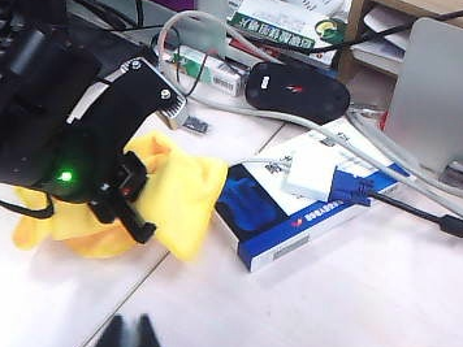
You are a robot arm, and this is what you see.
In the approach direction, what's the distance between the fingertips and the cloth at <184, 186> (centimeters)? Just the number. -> 32.0
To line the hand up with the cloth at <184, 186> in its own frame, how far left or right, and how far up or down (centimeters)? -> right by 0.2, down by 24.4
